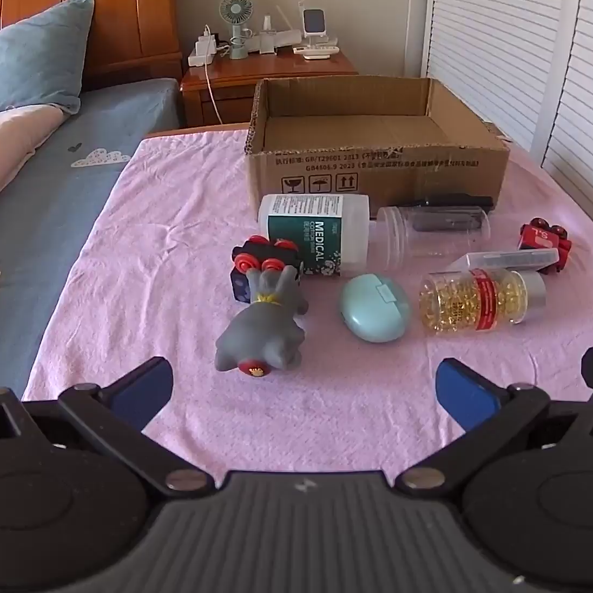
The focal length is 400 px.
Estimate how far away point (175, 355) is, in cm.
28.2
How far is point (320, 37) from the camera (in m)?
1.096
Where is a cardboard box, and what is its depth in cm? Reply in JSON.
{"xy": [410, 152], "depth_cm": 34.4}
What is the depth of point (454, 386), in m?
0.124
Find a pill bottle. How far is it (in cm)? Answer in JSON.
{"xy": [455, 301], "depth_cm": 26.1}
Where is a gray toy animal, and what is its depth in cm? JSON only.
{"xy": [262, 337], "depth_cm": 24.3}
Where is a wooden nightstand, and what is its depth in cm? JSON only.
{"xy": [232, 79], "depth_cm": 97.0}
